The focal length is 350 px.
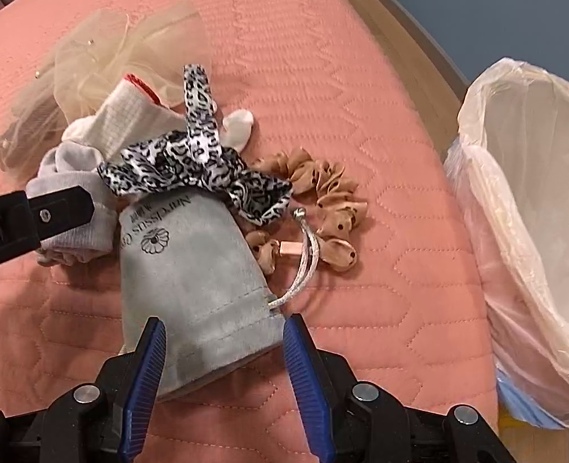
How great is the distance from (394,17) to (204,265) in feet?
4.639

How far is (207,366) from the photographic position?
0.116 meters

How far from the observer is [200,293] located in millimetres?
129

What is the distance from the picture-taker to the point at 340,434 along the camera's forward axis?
7.0cm

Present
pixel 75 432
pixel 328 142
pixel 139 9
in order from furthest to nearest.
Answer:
1. pixel 139 9
2. pixel 328 142
3. pixel 75 432

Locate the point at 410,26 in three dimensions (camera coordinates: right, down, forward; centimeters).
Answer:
(49.4, -74.1, 106.8)

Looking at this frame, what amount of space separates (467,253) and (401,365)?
61mm

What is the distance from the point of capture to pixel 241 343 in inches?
4.73

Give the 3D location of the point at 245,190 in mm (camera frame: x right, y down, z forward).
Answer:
(-16, -18, 149)

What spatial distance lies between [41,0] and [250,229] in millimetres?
892

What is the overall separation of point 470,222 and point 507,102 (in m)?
0.102

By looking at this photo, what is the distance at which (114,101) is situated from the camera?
0.471 ft

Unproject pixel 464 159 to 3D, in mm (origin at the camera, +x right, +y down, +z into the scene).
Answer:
(84, -33, 144)

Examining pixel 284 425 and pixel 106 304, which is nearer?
pixel 284 425

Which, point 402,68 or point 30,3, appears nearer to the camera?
point 30,3

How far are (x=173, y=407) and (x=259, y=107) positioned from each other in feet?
0.538

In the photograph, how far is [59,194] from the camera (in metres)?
0.123

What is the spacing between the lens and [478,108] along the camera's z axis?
0.491 ft

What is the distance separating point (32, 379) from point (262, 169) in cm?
15.4

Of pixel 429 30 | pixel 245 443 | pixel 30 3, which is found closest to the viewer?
pixel 245 443

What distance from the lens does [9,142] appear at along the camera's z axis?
0.565ft

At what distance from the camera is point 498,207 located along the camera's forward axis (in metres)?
0.122

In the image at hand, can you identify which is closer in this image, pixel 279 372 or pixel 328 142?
pixel 279 372
